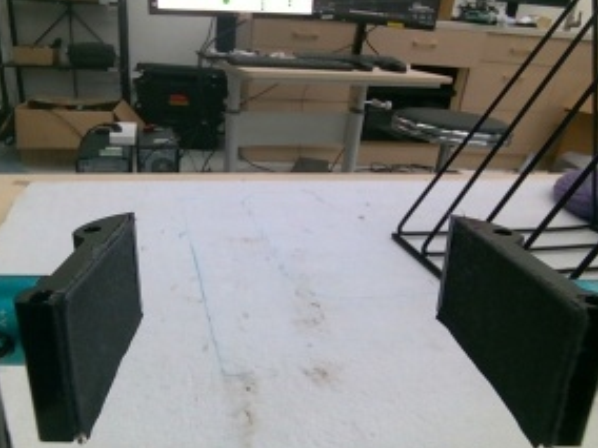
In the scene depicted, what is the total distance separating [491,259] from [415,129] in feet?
3.99

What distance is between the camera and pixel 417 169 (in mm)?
2894

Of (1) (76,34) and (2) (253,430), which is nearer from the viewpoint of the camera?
(2) (253,430)

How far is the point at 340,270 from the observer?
0.986 ft

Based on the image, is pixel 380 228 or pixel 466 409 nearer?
pixel 466 409

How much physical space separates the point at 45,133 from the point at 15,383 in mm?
2411

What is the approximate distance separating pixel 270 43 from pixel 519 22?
1582 millimetres

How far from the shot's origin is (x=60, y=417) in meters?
0.07

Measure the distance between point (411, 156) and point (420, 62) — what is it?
21.94 inches

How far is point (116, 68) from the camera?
2759 mm

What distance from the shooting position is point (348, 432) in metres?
0.18

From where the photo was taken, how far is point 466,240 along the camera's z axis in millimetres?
102

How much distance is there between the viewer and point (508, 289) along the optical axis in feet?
0.28

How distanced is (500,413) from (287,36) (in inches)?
98.78

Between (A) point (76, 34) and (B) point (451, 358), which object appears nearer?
(B) point (451, 358)

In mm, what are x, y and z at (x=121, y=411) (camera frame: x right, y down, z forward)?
(-70, 74, 172)

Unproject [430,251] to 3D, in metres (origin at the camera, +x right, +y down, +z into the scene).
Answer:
(0.091, 0.019, 0.334)

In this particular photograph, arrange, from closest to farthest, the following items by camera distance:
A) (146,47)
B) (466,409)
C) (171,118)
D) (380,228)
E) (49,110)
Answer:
(466,409)
(380,228)
(49,110)
(171,118)
(146,47)

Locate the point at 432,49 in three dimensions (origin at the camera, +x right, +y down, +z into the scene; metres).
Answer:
(0.728, -0.966, 2.607)

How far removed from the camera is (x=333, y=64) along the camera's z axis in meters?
1.65

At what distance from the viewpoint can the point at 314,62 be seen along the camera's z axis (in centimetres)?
162.4

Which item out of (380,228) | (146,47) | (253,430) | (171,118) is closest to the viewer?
(253,430)

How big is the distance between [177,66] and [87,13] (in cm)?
81.1
